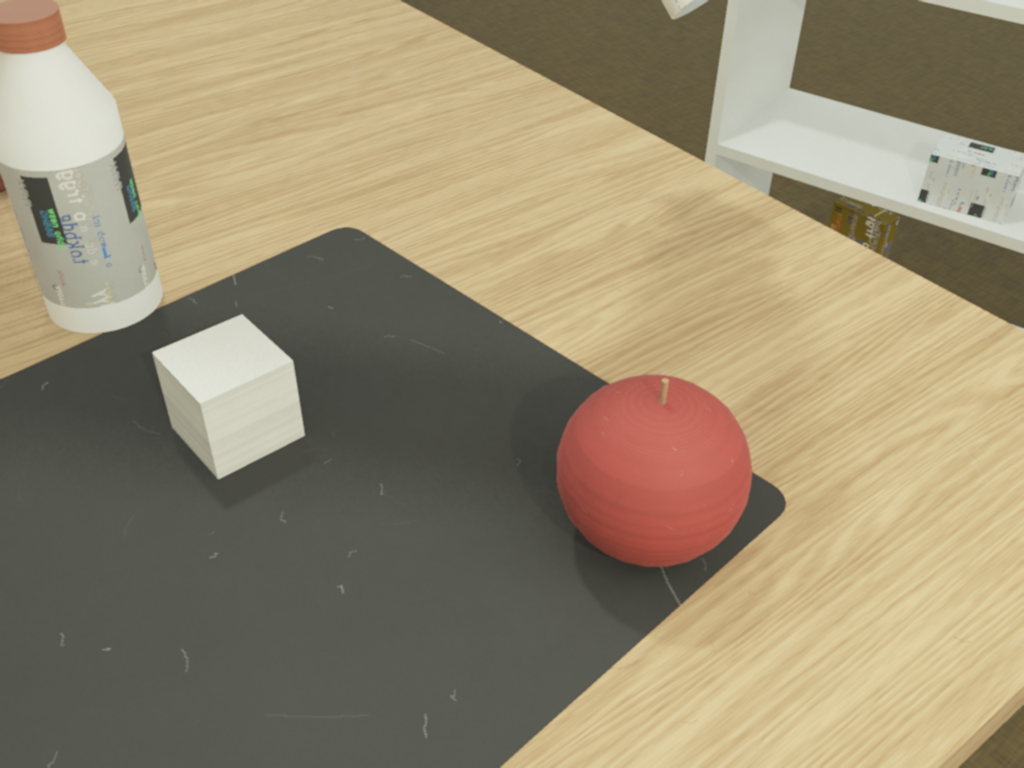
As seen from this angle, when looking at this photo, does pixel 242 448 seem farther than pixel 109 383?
No

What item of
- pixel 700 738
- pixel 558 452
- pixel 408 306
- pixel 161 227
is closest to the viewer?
pixel 700 738

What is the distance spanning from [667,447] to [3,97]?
0.321 metres

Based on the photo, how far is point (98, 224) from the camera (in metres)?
0.482

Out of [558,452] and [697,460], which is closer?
[697,460]

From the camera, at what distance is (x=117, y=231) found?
0.491 metres

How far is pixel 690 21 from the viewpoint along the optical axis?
8.846 feet

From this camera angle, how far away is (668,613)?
1.273ft

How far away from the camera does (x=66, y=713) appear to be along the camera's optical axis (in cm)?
35.3

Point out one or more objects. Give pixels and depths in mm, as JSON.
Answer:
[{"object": "cube", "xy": [230, 394], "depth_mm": 420}]

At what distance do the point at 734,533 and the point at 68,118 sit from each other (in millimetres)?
335

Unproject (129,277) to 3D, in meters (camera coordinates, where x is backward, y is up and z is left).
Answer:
(-0.508, 0.052, 0.187)

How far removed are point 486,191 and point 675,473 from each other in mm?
314

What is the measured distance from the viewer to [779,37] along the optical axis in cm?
156.6

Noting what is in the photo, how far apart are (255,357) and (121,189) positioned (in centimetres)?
12.1

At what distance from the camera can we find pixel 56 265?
0.490 m

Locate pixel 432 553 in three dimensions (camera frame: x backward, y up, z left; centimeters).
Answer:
(-40.9, -6.7, 3.1)

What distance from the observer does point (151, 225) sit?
0.595 metres
